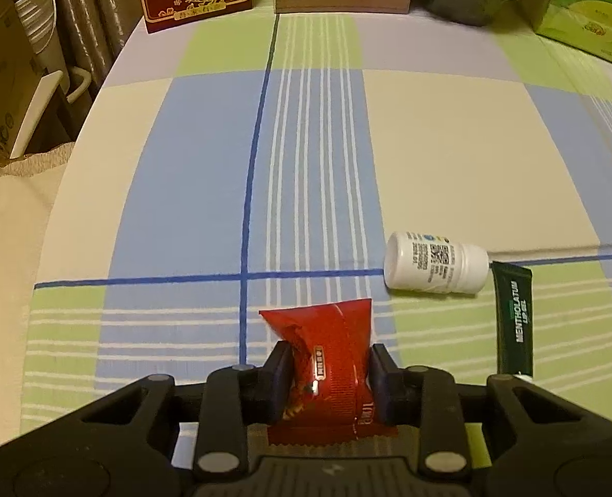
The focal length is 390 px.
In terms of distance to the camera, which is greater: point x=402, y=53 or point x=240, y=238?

point x=402, y=53

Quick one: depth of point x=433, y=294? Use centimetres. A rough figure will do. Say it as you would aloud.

eighteen centimetres

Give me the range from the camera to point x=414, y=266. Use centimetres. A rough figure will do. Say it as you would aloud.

seventeen centimetres

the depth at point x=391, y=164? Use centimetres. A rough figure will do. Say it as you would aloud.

twenty-two centimetres

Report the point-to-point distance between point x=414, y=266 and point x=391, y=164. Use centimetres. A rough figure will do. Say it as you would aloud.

eight centimetres

